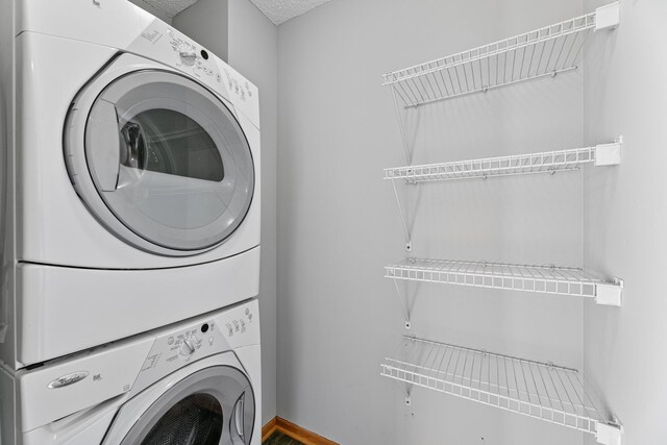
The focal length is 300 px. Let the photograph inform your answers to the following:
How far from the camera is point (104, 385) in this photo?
28.2 inches

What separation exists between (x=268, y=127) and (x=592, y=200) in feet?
5.04

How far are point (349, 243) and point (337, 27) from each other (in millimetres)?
1155

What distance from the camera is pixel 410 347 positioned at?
1.37 m

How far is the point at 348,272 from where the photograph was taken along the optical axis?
1563mm

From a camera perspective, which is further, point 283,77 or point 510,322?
point 283,77

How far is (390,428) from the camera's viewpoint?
1.43 m

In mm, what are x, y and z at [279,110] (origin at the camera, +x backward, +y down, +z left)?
(-1812, -679, 327)

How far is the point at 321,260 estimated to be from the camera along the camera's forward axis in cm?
165

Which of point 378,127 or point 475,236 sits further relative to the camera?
point 378,127

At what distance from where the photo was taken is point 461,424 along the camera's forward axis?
1260 mm

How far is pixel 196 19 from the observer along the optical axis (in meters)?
1.63

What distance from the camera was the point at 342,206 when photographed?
62.3 inches

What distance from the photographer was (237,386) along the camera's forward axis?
105 cm

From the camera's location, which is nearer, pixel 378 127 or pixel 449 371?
pixel 449 371

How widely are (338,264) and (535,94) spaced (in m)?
1.13

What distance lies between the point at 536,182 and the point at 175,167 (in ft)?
4.16

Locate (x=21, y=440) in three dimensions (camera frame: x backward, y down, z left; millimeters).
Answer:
(-610, 446, 639)

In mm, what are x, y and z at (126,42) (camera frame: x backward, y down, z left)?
(-771, -467, 535)

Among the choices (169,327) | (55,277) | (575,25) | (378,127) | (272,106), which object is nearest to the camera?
(55,277)

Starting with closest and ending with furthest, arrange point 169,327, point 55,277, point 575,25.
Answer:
point 55,277
point 169,327
point 575,25

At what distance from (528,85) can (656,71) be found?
23.4 inches

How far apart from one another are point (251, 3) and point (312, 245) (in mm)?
1375
